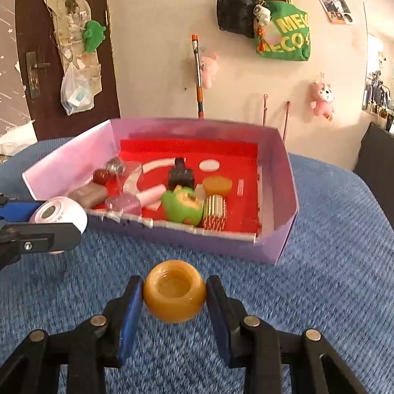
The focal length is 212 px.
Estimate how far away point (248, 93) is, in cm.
107.4
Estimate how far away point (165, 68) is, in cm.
112.3
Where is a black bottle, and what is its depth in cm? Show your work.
Position in the image: (180, 176)
Opposite edges: (168, 174), (193, 174)
Size in the image = 193 − 168 = 25 px
Real size ≈ 3.4 cm
Distance from the camera = focal length × real size ÷ size in the image = 212 × 3.4 ÷ 25 = 28.8 cm
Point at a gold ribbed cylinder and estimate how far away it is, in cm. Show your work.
Position in the image: (215, 210)
Opposite edges: (203, 211), (226, 213)
Size in the image = √((226 − 203)² + (213 − 211)²) = 23 px
Real size ≈ 2.4 cm
Distance from the camera = focal length × real size ÷ size in the image = 212 × 2.4 ÷ 23 = 22.1 cm
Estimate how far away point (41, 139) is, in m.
0.85
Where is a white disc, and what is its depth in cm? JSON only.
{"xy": [209, 166], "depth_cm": 32.4}
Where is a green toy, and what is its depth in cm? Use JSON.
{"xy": [181, 203], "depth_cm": 20.8}
